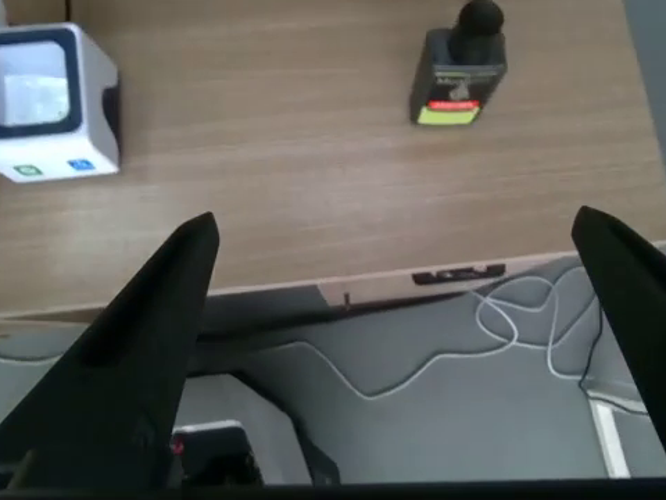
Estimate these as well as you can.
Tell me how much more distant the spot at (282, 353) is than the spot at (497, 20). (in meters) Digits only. 0.803
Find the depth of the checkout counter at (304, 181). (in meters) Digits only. 0.425
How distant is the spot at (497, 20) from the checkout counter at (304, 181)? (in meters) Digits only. 0.207
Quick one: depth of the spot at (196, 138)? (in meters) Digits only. 0.433
